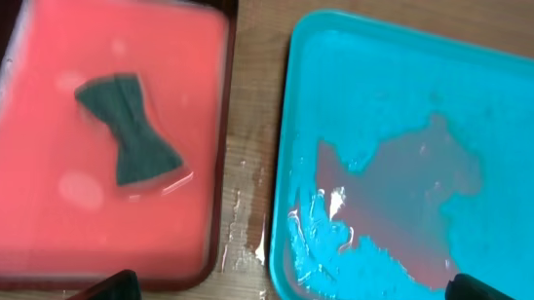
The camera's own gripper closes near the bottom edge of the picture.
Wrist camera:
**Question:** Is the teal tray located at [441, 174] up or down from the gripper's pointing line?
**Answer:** Down.

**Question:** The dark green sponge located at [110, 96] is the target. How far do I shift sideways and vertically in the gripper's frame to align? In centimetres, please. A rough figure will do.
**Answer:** 14 cm left / 2 cm up.

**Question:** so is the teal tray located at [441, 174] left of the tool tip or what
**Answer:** No.

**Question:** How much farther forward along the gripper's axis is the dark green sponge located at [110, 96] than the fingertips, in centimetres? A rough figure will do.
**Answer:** 17 cm.

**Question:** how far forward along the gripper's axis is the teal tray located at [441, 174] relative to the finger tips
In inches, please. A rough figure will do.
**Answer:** 9 in.

